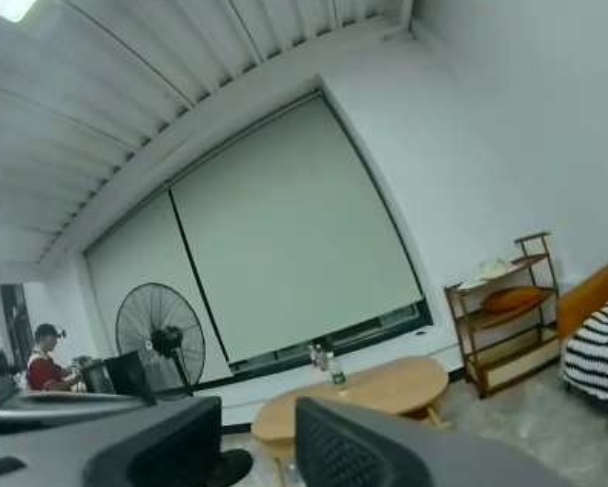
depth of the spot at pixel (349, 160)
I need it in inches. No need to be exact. about 78 in
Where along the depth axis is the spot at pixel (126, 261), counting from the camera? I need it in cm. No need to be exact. about 227 cm
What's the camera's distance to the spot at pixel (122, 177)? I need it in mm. about 2098 mm
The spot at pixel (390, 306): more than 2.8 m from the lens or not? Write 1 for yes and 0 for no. 0
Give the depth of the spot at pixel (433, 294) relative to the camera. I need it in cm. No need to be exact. about 159 cm
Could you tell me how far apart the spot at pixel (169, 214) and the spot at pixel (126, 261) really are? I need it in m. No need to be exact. about 0.87 m
